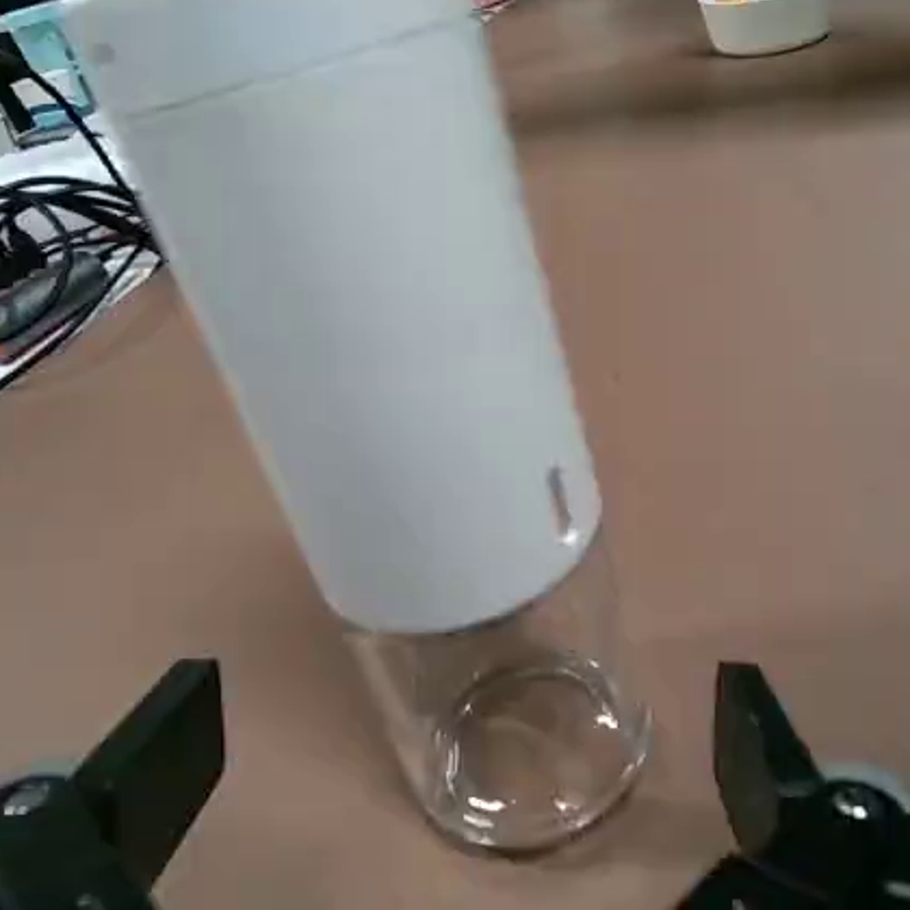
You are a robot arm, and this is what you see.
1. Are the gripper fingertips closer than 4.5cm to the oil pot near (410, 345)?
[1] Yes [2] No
2
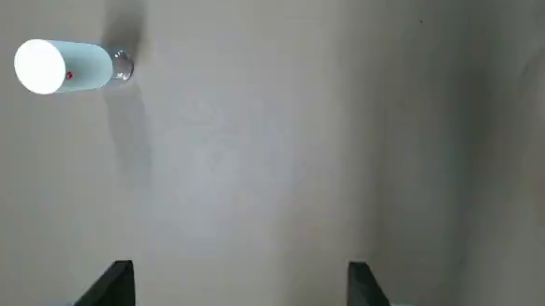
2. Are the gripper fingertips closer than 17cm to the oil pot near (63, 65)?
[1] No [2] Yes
1
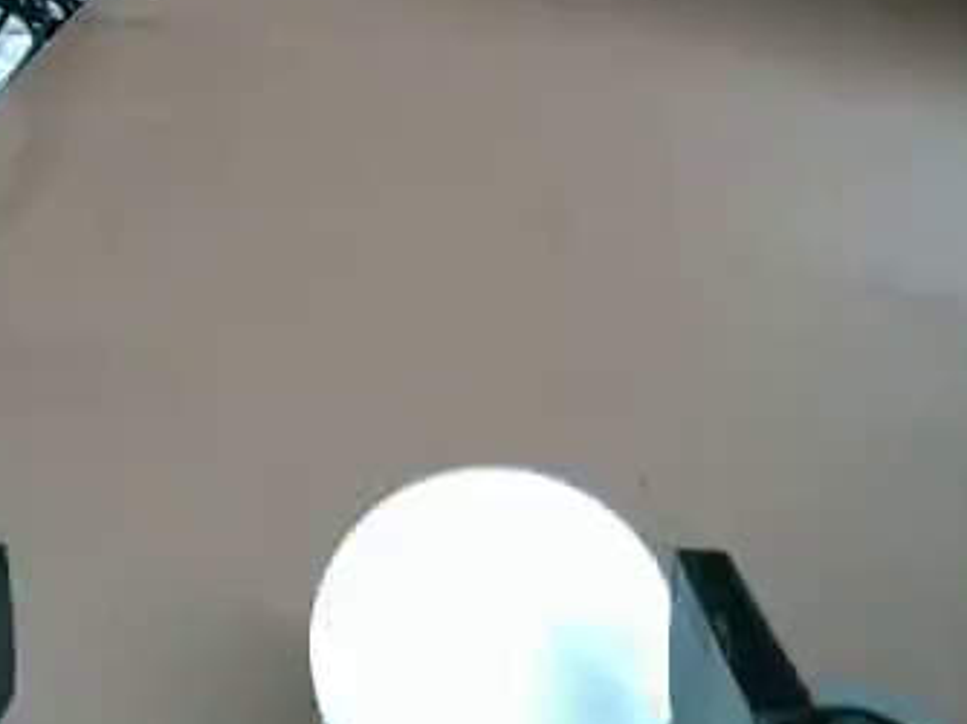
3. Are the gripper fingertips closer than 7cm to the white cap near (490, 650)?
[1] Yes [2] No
1
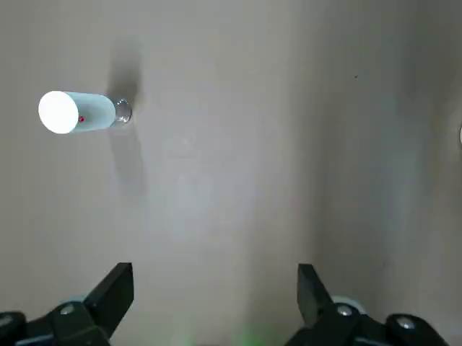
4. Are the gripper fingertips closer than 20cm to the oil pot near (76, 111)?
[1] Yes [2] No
2
